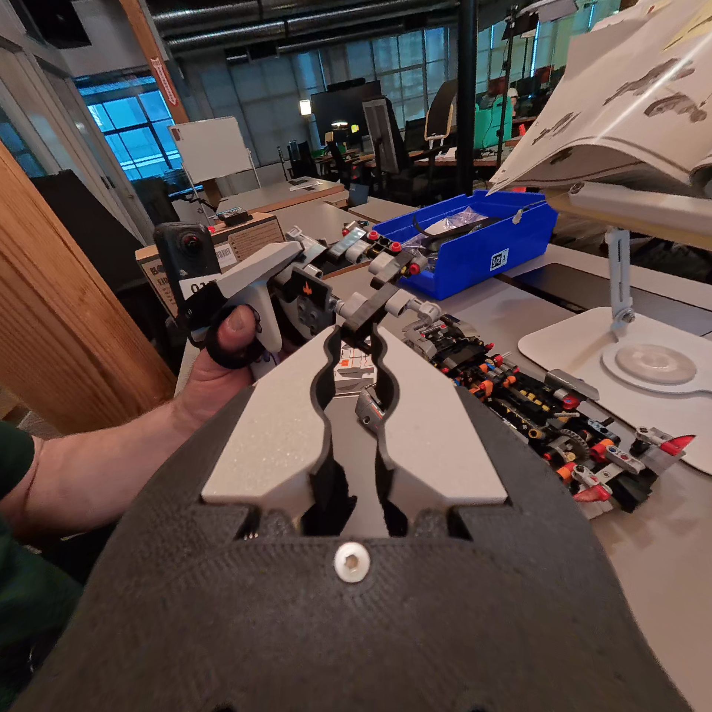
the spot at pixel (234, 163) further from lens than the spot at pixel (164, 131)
Nope
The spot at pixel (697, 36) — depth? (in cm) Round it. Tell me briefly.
Approximately 21 centimeters.
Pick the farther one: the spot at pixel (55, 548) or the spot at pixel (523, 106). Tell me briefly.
It would be the spot at pixel (523, 106).
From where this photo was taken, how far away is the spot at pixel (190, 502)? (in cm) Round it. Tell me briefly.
About 6 centimeters from the camera.
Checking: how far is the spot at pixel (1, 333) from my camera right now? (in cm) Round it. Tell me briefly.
Roughly 48 centimeters from the viewpoint.
